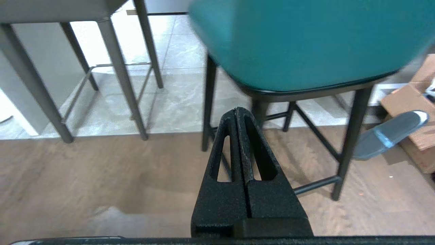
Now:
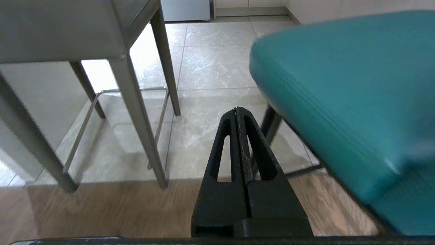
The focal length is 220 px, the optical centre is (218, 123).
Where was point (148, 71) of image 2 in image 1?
[138, 55]
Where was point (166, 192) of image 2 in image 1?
[146, 142]
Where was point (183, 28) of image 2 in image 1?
[172, 19]
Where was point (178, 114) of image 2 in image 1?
[161, 87]
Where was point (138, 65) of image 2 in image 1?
[131, 53]
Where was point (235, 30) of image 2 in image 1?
hidden
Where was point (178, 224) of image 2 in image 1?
[154, 163]
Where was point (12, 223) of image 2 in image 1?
[21, 163]
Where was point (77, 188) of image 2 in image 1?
[74, 140]
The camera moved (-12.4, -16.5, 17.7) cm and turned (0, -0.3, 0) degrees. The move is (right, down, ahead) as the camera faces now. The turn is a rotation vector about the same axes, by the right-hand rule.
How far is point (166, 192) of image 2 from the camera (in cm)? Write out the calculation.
Match in image 1: (146, 142)
Lens distortion: small
Without the rotation = (146, 142) rotated by (0, 0.3, 0) degrees = (147, 142)
Disparity in y = 142 - 192 = -50 px
Pixels from centre = 142 - 123 = 19 px
Depth = (focal length * move down - pixels from centre * move ahead) / disparity = (220 * (-16.5) - 19 * 17.7) / (-50) = (-3630 - 336.3) / (-50) = -3966.3 / (-50) = 79.3 cm
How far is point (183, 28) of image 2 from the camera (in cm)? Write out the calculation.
Match in image 1: (172, 19)
Lens distortion: small
Without the rotation = (172, 19) rotated by (0, 0.3, 0) degrees = (173, 19)
Disparity in x = 173 - 183 = -10 px
Pixels from centre = 173 - 218 = -45 px
Depth = (focal length * move right - pixels from centre * move ahead) / disparity = (220 * (-12.4) - (-45) * 17.7) / (-10) = (-2728 - (-796.5)) / (-10) = -1931.5 / (-10) = 193.2 cm
